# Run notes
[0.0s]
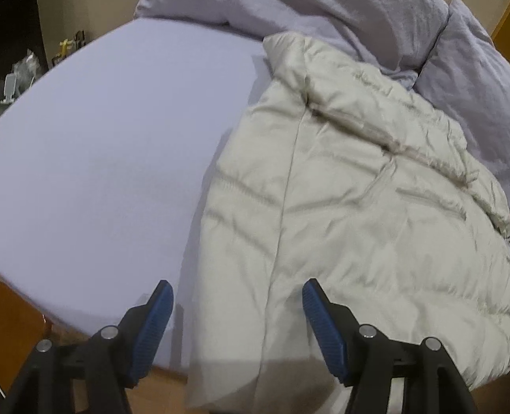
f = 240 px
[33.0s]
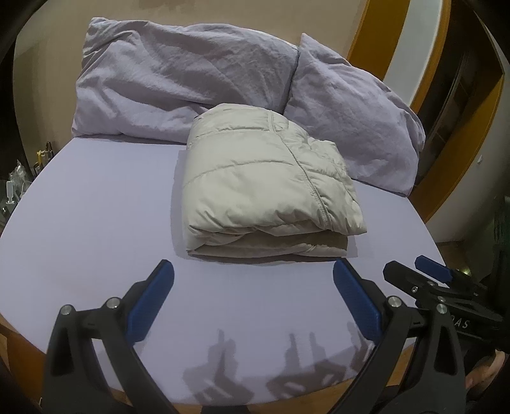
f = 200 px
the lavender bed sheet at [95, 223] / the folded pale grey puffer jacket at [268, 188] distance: 27 cm
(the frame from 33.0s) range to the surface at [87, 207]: 25 cm
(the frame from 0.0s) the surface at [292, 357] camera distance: 10 cm
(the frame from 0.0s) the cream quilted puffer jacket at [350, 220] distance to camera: 17 cm
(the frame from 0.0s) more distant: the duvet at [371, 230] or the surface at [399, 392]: the duvet at [371, 230]
